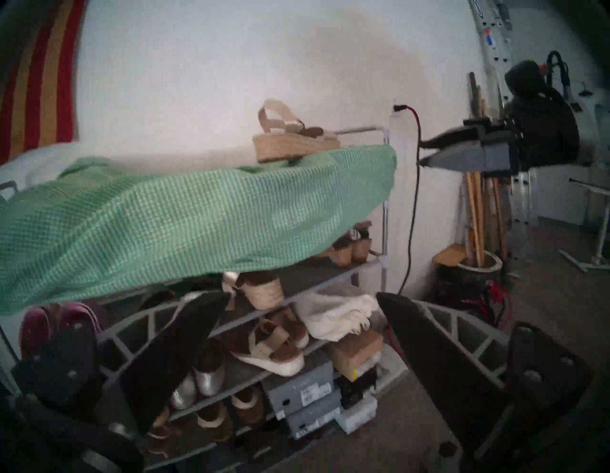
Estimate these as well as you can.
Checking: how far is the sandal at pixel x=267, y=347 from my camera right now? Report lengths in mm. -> Close to 500 mm.
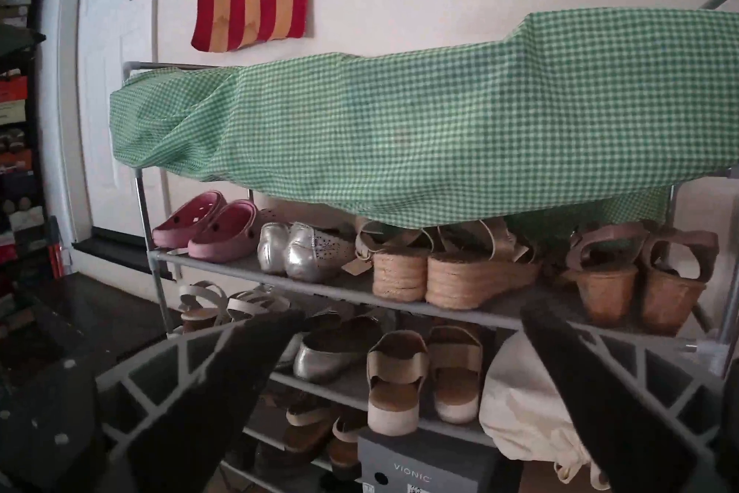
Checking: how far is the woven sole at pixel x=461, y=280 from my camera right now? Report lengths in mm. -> Close to 383 mm.
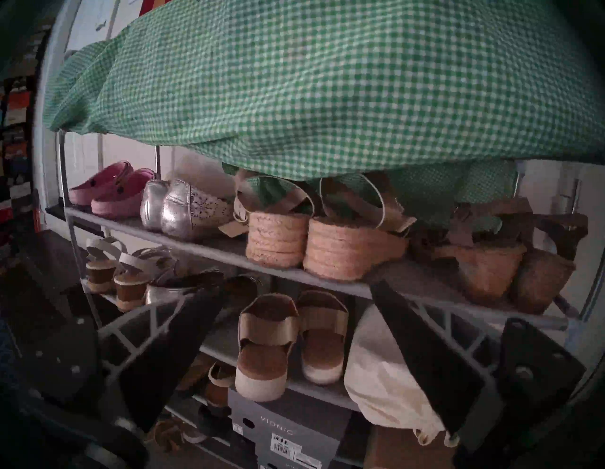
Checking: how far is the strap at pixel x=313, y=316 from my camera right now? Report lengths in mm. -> Close to 361 mm.
